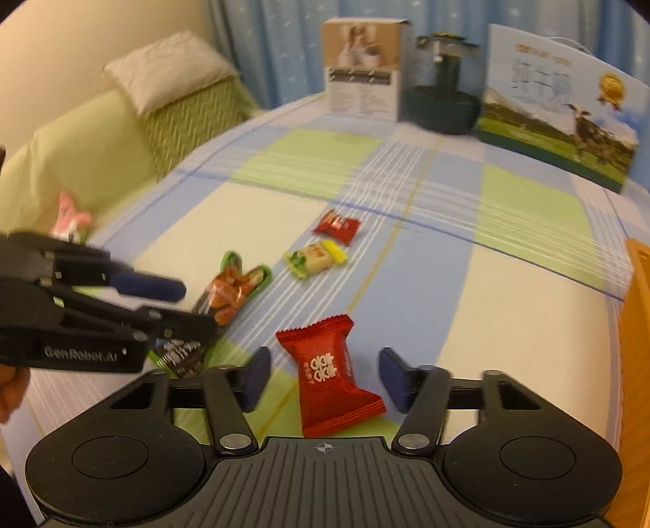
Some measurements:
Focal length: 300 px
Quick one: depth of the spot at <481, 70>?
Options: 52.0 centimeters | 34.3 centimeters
34.3 centimeters
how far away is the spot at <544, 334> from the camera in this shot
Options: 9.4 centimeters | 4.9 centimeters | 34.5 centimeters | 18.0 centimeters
18.0 centimeters
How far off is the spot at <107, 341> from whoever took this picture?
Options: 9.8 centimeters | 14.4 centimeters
9.8 centimeters
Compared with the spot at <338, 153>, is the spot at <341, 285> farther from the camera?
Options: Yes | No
No
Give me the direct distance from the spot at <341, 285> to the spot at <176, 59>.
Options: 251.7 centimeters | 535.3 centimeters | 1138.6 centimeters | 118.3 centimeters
118.3 centimeters
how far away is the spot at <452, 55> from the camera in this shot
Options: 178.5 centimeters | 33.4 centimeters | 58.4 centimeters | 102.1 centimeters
33.4 centimeters
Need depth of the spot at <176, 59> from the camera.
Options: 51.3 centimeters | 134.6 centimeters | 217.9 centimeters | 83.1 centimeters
83.1 centimeters
